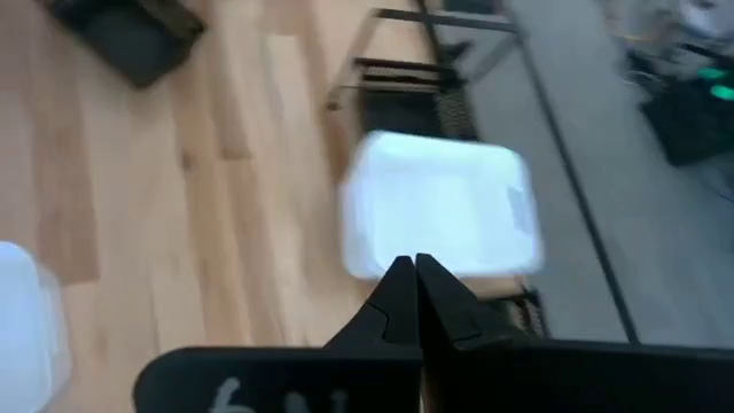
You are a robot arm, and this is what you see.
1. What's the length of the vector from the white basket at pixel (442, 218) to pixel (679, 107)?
2598 mm
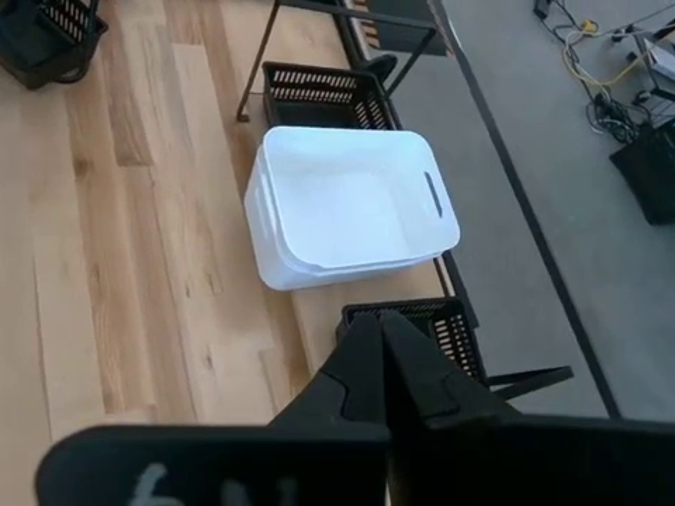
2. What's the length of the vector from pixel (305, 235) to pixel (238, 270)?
100 mm
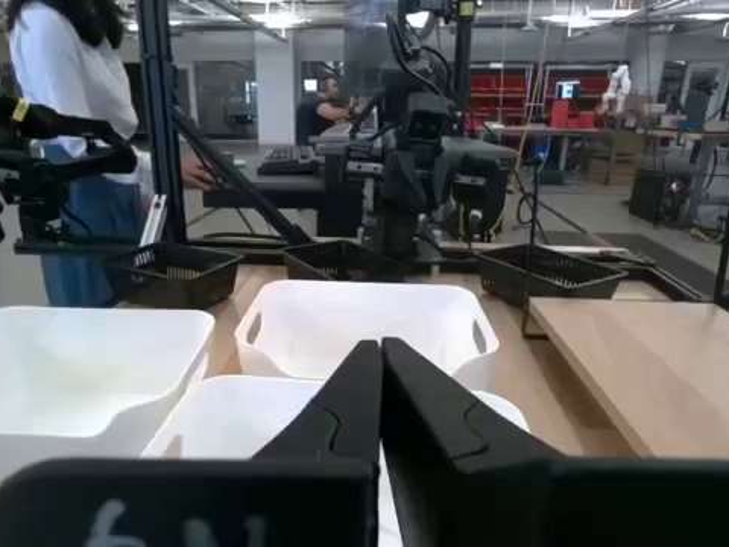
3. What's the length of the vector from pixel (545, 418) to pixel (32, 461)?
399 mm
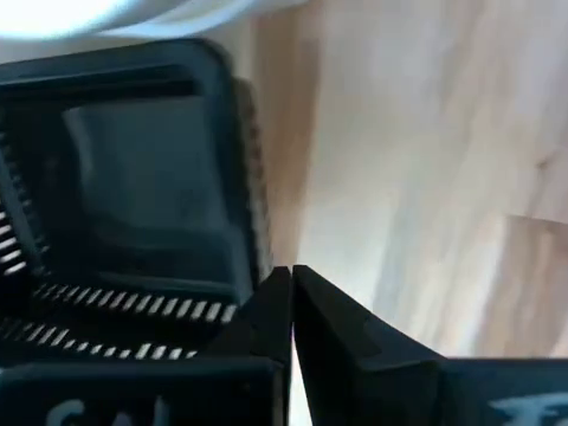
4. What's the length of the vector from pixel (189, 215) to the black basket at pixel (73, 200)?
85 mm
